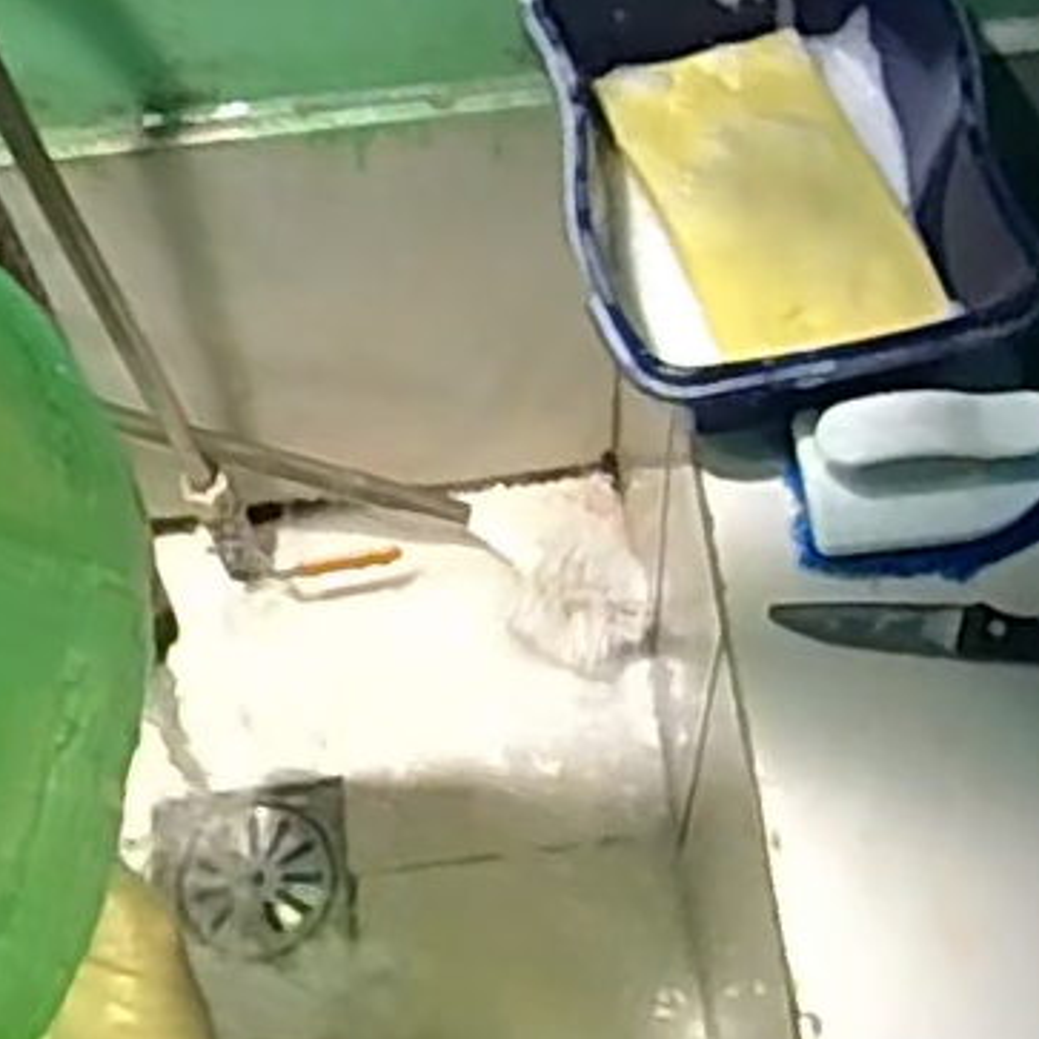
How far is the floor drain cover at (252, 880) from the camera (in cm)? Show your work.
Edges: (148, 868), (351, 870)
Physical size ≈ 11.5 cm
Size in pixels = √((351 - 148)² + (870 - 868)²) = 203 px
Focal length ≈ 1680 px
Distance from the camera = focal length × physical size / size in pixels = 1680 × 11.5 / 203 = 95.2 cm
